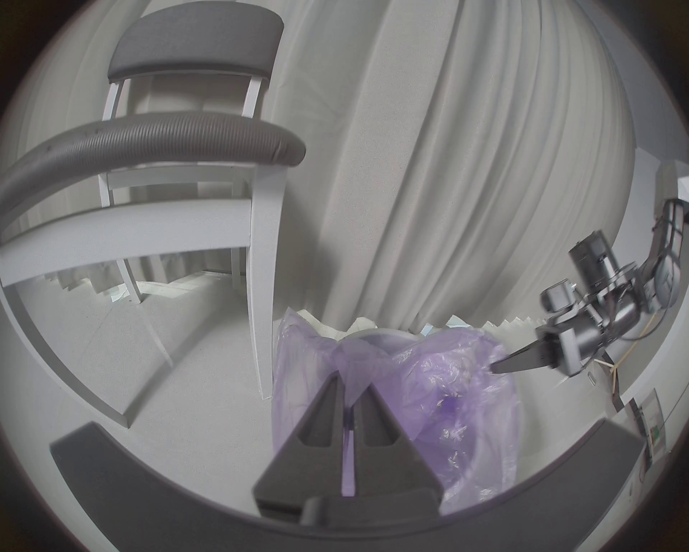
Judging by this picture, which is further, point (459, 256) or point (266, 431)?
point (459, 256)

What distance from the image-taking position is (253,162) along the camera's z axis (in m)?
0.096

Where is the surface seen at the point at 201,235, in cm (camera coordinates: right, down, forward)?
(-10.7, -3.2, 11.7)

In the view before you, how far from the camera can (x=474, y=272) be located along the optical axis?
0.549m

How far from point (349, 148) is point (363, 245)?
0.202 metres

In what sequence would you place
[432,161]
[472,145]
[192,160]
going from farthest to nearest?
1. [432,161]
2. [472,145]
3. [192,160]

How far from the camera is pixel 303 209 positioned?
360mm

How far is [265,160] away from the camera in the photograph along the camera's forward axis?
9.8 centimetres

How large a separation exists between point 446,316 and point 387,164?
1.907 ft

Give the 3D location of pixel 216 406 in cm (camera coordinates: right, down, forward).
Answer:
(-26.2, 26.4, 28.4)

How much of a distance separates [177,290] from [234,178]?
1.344 ft

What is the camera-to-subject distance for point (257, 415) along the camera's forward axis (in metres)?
0.302

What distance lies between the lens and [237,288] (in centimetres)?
56.7

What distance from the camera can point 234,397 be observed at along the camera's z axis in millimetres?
315

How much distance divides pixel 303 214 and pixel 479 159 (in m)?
0.389

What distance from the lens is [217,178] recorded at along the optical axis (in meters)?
0.353

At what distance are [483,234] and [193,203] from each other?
65.2 centimetres

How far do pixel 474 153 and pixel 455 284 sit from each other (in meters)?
0.414

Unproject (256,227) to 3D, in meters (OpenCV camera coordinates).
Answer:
(-0.071, -0.040, 0.139)

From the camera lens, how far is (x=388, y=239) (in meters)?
0.447

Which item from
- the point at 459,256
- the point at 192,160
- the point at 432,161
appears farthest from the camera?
the point at 459,256

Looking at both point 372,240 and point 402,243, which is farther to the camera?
point 402,243

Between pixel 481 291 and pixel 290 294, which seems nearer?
pixel 290 294
